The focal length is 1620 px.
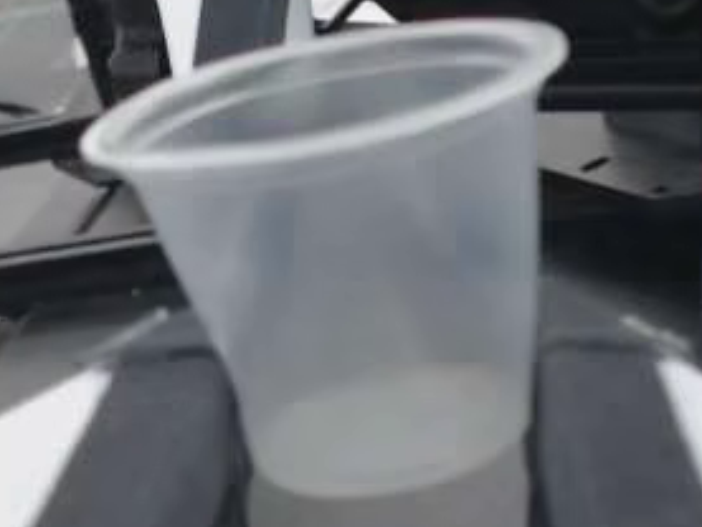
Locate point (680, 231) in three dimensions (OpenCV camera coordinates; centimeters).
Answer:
(11.4, -1.1, 55.7)

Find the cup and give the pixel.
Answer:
[353,247]

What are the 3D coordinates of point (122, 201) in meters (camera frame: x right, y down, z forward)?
(-0.110, -0.030, 0.784)

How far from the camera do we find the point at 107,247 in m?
0.68

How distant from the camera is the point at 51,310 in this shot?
2.209 ft

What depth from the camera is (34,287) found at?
69.2 centimetres

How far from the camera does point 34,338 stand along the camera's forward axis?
646 millimetres

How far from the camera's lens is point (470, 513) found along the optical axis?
442 millimetres

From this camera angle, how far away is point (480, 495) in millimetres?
449

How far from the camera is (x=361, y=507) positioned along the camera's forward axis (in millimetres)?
456

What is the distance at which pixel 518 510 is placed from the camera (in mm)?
437
